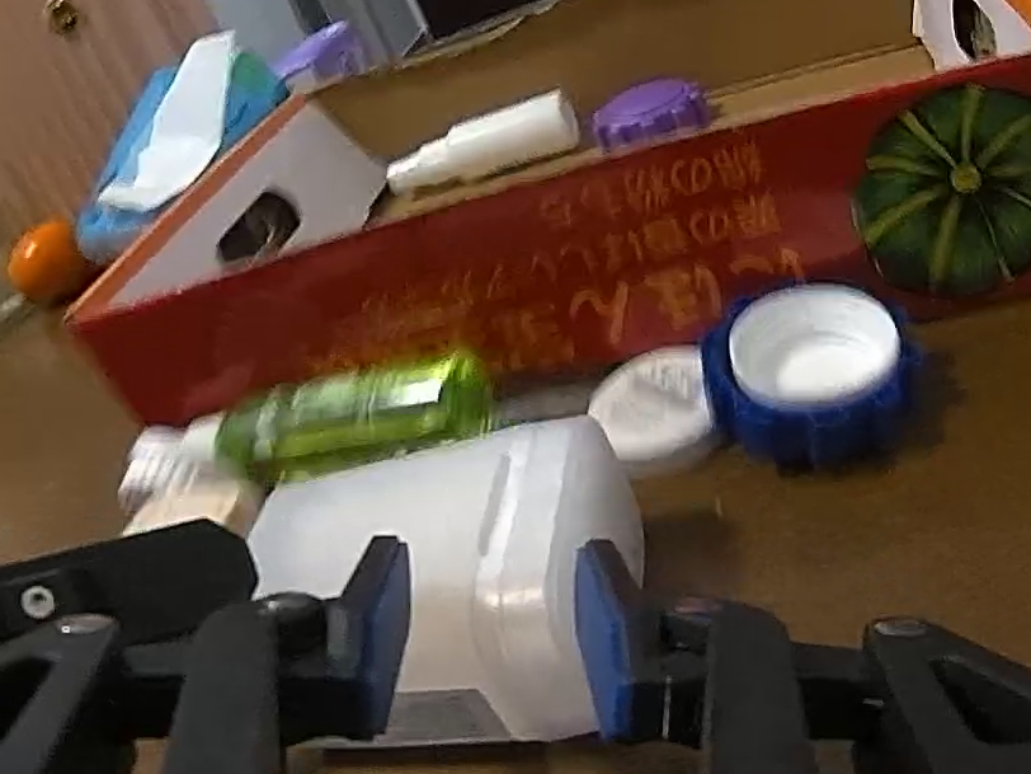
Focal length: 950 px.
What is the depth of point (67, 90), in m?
0.622
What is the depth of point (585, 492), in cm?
16.2
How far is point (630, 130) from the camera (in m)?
0.407
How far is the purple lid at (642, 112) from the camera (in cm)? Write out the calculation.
Actual size ≈ 5.4 cm
Edge pixels: (590, 125), (705, 97)
Apparent size = √((705 − 590)² + (125 − 97)²) = 118 px
Depth = focal length × actual size / apparent size = 950 × 5.4 / 118 = 43.5 cm
